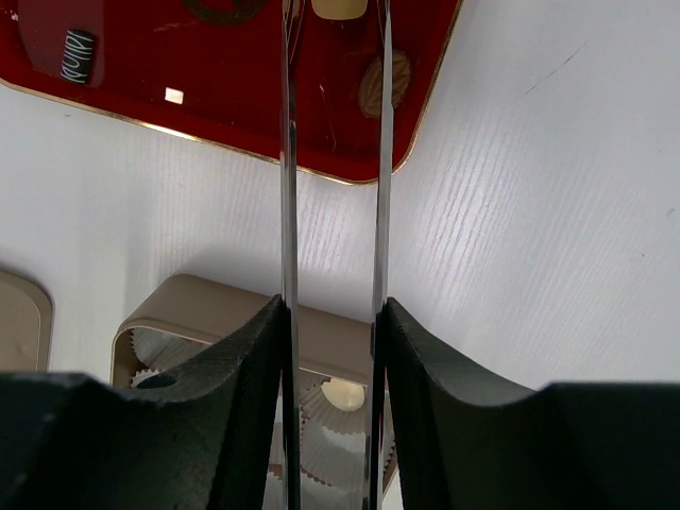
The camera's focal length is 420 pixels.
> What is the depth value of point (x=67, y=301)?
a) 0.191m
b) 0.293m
b
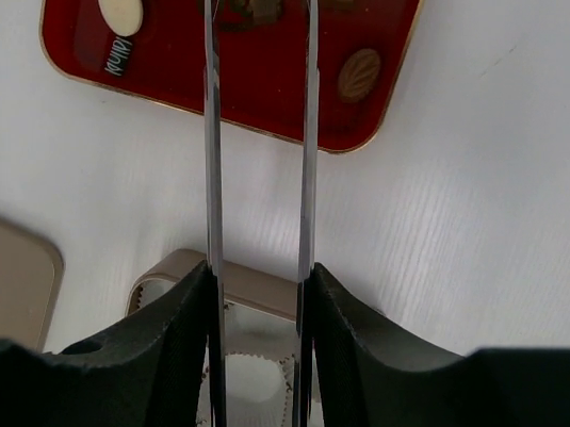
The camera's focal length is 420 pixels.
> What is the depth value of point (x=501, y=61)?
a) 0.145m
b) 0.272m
b
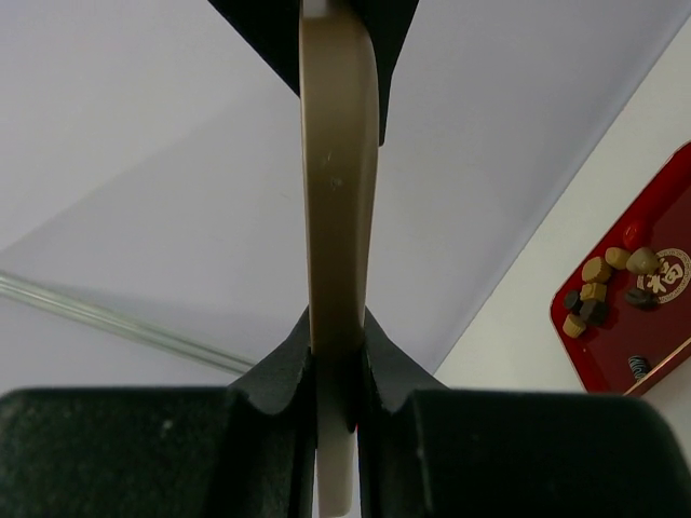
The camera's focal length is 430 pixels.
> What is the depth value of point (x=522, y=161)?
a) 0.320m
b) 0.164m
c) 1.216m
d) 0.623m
d
